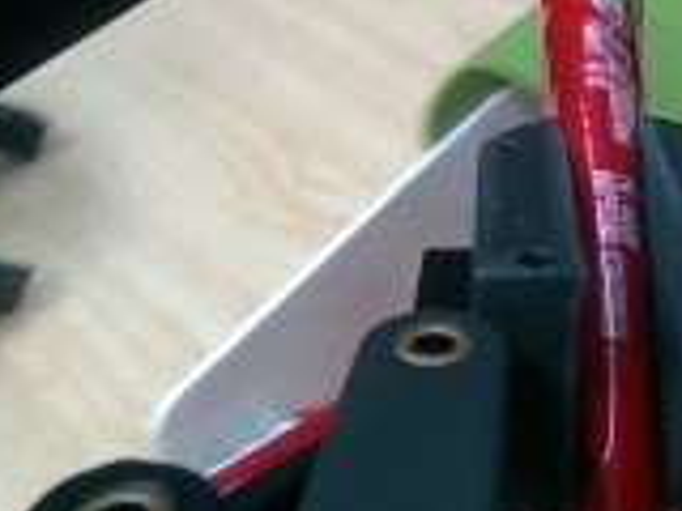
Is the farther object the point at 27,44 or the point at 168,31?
the point at 27,44

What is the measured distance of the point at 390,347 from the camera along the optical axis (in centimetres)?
7.3

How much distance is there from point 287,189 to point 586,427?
0.317m

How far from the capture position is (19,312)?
39.3 centimetres

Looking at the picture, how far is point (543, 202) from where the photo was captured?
0.086 metres

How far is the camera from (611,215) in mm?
92

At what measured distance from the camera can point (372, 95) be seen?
417 millimetres

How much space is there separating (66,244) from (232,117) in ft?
0.296

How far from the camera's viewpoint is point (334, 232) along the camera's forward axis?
36.8 centimetres

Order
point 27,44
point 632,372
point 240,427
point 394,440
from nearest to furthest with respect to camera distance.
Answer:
1. point 394,440
2. point 632,372
3. point 240,427
4. point 27,44

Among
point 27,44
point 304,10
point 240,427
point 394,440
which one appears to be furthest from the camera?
point 27,44

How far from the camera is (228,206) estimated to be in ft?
1.302

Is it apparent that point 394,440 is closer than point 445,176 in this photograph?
Yes

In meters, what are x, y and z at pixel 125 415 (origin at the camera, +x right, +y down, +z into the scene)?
(-0.071, 0.053, 0.341)

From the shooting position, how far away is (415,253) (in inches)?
8.46

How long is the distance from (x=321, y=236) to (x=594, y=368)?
0.286 m

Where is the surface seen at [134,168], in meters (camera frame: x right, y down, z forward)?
(-0.090, -0.040, 0.434)

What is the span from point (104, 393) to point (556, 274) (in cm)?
29.7

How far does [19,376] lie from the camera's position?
36.9cm

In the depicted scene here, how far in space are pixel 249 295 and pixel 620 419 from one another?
286mm

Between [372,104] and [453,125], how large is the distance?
0.205 m

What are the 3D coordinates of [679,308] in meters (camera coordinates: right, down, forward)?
(0.029, 0.005, 0.077)
